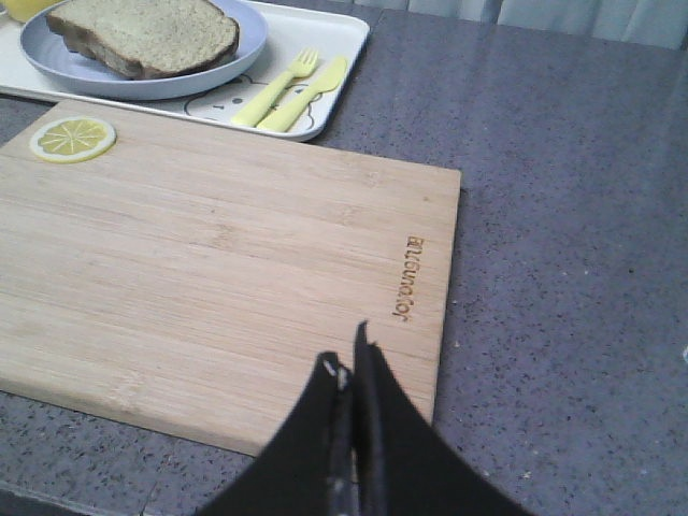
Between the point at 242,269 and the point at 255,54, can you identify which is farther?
the point at 255,54

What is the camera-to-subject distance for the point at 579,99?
54.1 centimetres

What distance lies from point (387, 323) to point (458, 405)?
56mm

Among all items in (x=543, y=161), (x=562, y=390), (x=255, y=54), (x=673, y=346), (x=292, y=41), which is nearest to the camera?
(x=562, y=390)

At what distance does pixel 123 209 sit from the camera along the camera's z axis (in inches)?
13.79

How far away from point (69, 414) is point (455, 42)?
553 mm

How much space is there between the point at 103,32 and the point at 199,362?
32.7cm

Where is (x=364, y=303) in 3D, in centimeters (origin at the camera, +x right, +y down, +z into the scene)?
(1.4, 3.3, 30.3)

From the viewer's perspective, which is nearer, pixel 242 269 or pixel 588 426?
pixel 588 426

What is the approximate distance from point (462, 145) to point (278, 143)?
161 millimetres

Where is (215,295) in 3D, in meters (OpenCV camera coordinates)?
(-0.071, 0.028, 0.301)

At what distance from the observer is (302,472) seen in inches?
2.78

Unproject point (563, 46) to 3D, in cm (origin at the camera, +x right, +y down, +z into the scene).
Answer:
(26.6, -23.7, 63.6)

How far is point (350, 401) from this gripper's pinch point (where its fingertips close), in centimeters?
2.4

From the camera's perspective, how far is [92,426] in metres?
0.259

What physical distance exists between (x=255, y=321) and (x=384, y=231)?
109 millimetres

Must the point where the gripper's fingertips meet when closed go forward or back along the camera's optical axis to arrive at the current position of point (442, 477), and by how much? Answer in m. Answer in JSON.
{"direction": "back", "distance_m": 0.048}

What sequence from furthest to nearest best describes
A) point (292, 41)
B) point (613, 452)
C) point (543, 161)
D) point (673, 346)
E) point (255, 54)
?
1. point (292, 41)
2. point (255, 54)
3. point (543, 161)
4. point (673, 346)
5. point (613, 452)

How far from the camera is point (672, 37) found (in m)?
0.647

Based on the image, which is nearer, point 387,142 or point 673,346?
point 673,346

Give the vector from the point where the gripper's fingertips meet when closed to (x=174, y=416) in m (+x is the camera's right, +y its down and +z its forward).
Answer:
(-0.080, 0.048, 0.132)

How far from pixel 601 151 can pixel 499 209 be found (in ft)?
0.469

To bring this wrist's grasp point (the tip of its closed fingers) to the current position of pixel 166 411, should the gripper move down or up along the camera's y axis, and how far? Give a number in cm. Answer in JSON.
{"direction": "down", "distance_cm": 4.6}

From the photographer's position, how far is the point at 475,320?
1.044 ft

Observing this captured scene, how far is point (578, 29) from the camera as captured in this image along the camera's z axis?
2.173ft

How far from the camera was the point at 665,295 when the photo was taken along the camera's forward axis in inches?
13.62

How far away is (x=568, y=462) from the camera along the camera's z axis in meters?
0.258
